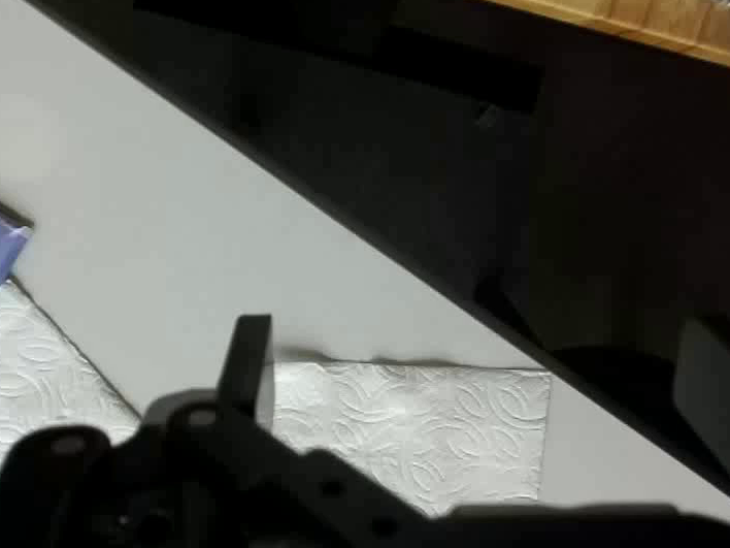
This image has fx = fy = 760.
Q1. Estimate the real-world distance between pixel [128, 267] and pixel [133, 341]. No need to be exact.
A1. About 0.05 metres

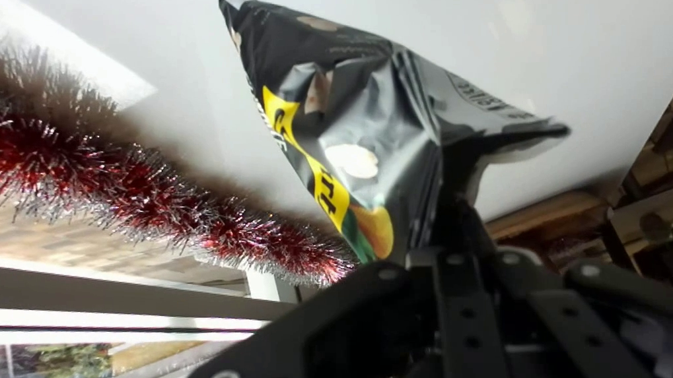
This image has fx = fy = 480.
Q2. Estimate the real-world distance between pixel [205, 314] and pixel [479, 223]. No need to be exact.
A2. About 0.69 metres

